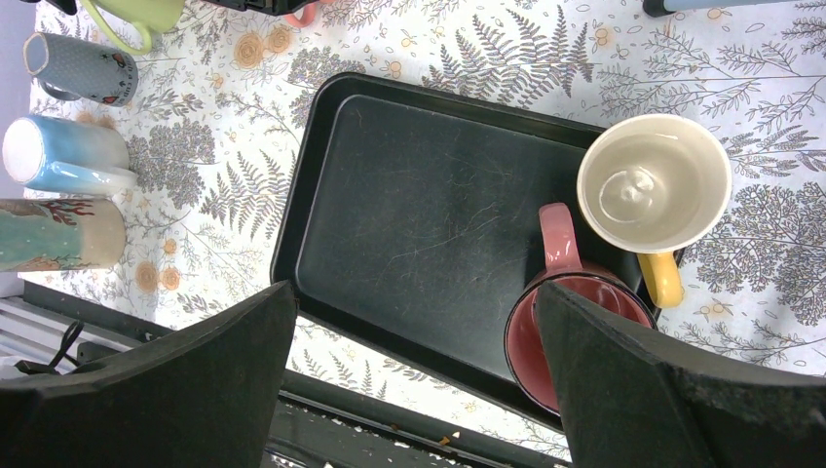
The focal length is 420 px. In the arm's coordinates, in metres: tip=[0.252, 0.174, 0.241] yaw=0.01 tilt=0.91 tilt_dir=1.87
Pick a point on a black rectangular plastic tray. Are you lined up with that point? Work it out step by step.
Black rectangular plastic tray: pixel (431, 170)
Going straight down, the gripper lands at: (511, 255)
Error right in the image ≈ -0.073 m
Error up in the image ≈ 0.079 m
Image right, in the arm's axes = (cos(yaw), sin(yaw)) = (cos(0.01), sin(0.01)) = (1.000, 0.010)
Image up, in the arm's axes = (-sin(yaw), cos(yaw)) = (-0.010, 1.000)
Move = error right × image right + error up × image up = -0.073 × (1.000, 0.010) + 0.079 × (-0.010, 1.000) = (-0.074, 0.078) m
Target = tip + move = (0.252, 0.174) + (-0.074, 0.078) = (0.178, 0.252) m
Distance to move = √((-0.074)² + 0.078²) = 0.108 m
Lined up (within 0.02 m)? 0.108 ≥ 0.02, so no
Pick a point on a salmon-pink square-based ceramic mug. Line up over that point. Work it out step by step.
Salmon-pink square-based ceramic mug: pixel (586, 278)
Going straight down, the gripper lands at: (511, 255)
Error right in the image ≈ 0.059 m
Error up in the image ≈ -0.007 m
Image right, in the arm's axes = (cos(yaw), sin(yaw)) = (cos(0.01), sin(0.01)) = (1.000, 0.010)
Image up, in the arm's axes = (-sin(yaw), cos(yaw)) = (-0.010, 1.000)
Move = error right × image right + error up × image up = 0.059 × (1.000, 0.010) + (-0.007) × (-0.010, 1.000) = (0.059, -0.006) m
Target = tip + move = (0.252, 0.174) + (0.059, -0.006) = (0.311, 0.168) m
Distance to move = √(0.059² + (-0.006)²) = 0.059 m
Lined up already (within 0.02 m)? 0.059 ≥ 0.02, so no
